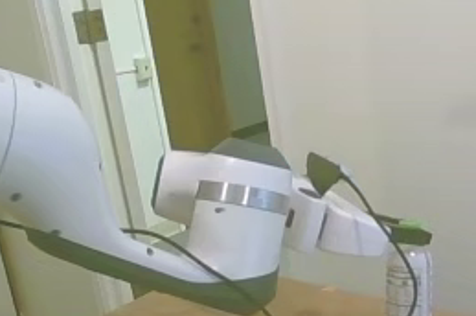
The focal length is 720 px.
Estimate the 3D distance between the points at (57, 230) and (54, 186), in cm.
4.5
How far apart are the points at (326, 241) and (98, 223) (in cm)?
27.9
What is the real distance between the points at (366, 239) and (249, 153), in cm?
17.4
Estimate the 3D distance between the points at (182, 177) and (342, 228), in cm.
18.2
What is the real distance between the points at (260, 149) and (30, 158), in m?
0.246
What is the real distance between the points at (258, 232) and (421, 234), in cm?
27.9
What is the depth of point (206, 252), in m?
0.706
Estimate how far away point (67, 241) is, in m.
0.591
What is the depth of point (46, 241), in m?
0.595
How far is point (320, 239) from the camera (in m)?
0.802
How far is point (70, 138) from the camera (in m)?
0.561
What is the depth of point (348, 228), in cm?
79.5
